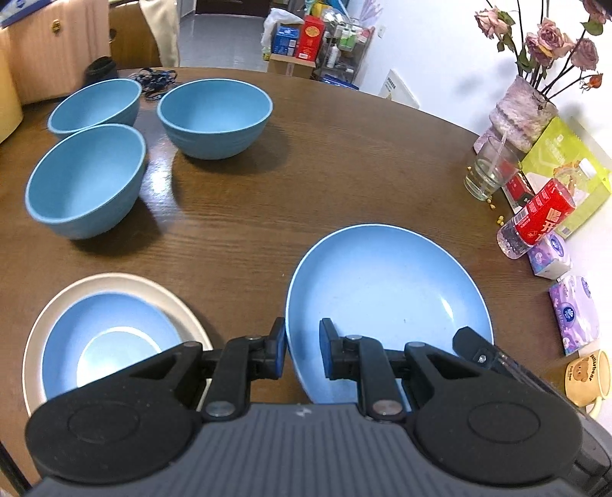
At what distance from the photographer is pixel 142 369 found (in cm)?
7.2

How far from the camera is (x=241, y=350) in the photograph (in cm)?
9.1

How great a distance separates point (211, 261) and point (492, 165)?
0.483 meters

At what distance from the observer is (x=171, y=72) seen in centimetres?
42.6

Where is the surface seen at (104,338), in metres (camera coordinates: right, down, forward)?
(-0.184, 0.076, 0.207)

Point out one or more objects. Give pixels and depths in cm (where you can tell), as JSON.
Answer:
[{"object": "cream plate", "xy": [115, 285], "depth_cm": 22.4}, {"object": "brown wooden table", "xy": [306, 184], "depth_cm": 38.1}, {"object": "yellow mug", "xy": [589, 377]}, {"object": "green carton", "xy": [547, 150]}, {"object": "smaller blue plate", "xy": [111, 337], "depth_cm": 20.9}, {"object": "red-labelled bottle", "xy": [536, 222], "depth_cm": 34.5}]

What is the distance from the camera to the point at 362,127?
1.650 ft

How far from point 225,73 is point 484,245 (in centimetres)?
61.3

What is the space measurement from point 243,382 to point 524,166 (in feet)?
2.413

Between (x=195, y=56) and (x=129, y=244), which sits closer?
(x=129, y=244)

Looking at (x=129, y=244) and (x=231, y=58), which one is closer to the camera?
(x=129, y=244)

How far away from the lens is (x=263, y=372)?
0.323 feet

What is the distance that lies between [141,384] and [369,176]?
0.421 meters

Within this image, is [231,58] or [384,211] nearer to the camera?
[384,211]

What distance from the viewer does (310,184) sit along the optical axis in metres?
0.382

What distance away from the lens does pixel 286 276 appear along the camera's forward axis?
302mm

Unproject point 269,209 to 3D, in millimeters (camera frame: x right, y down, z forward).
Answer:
(-44, -56, 342)

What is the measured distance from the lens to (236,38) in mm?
2631
